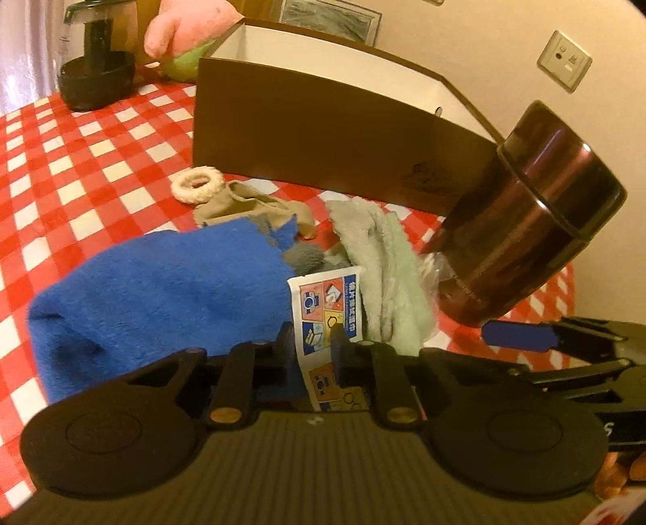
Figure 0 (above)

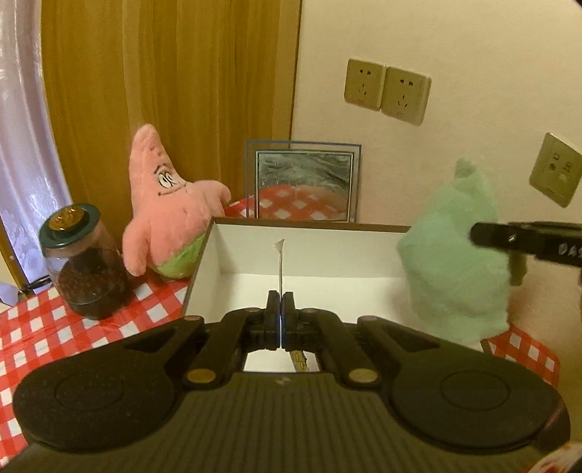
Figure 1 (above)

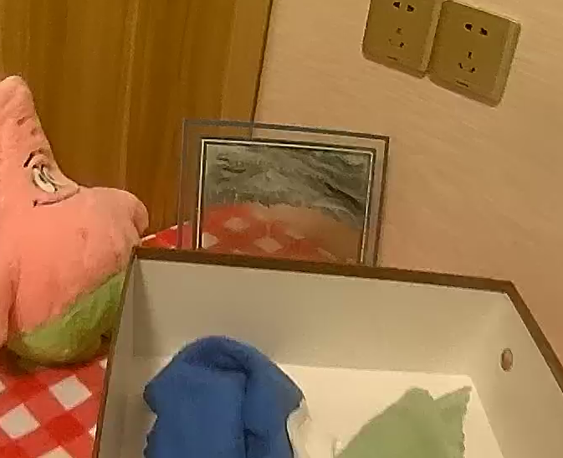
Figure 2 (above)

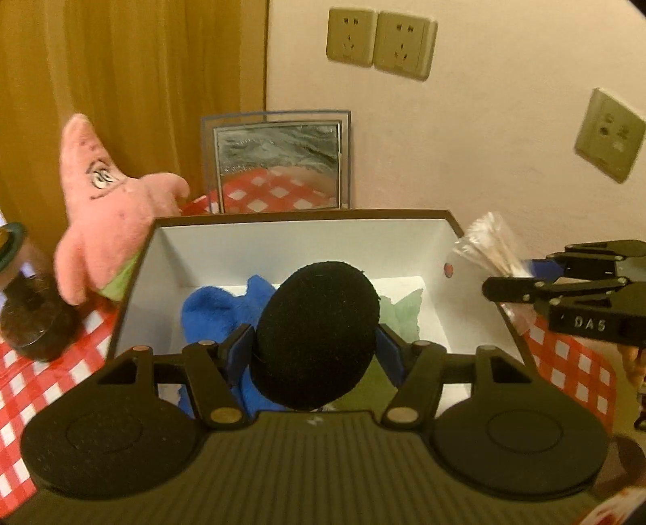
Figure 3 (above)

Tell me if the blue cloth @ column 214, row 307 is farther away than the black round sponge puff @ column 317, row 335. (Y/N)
Y
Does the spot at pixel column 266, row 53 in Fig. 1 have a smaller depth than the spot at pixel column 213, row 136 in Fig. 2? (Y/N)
Y
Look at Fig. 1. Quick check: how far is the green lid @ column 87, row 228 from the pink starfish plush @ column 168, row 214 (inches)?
4.8
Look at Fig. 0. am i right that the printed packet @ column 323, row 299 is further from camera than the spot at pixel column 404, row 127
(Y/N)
N
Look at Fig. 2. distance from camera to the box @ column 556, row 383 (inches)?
17.6
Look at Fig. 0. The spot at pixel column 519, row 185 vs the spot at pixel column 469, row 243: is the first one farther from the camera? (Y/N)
N
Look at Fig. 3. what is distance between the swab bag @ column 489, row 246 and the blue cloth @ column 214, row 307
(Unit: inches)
9.2
